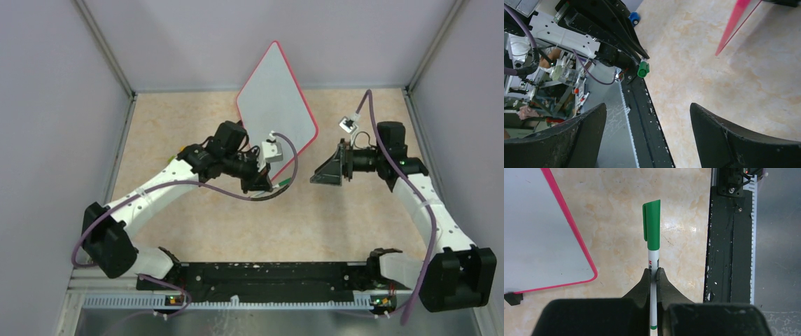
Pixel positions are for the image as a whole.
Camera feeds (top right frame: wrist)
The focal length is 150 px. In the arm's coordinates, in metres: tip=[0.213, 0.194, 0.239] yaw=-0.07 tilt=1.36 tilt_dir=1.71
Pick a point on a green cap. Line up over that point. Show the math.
Green cap: pixel (643, 68)
Going straight down, the gripper lands at: (729, 128)
Offset right in the image ≈ -0.020 m
Offset up in the image ≈ 0.053 m
Image right, in the arm's axes = (cos(yaw), sin(yaw)) = (cos(-0.07), sin(-0.07)) = (0.998, -0.070)
Image up, in the arm's axes = (-sin(yaw), cos(yaw)) = (0.070, 0.998)
Move = offset right * image right + offset up * image up = -0.020 * (0.998, -0.070) + 0.053 * (0.070, 0.998) = (-0.016, 0.054) m
Goal = tip + move = (0.213, 0.194) + (-0.016, 0.054) = (0.197, 0.248) m
Length of the move = sqrt((-0.016)^2 + 0.054^2) = 0.056 m
Lined up already (within 0.02 m)? 0.056 >= 0.02, so no
